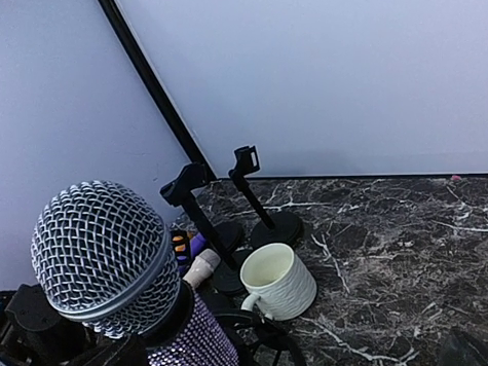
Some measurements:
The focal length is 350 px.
From the camera's perspective, should a hand pushing the microphone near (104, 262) sideways away from the gripper start on its right or left side?
a: right
b: left
a
Does reaching the microphone with the camera take a longer move than reaching the white mug?
a: no
b: yes
a
Which side of the frame, left or right, is free of the microphone?
a: right
b: left
a
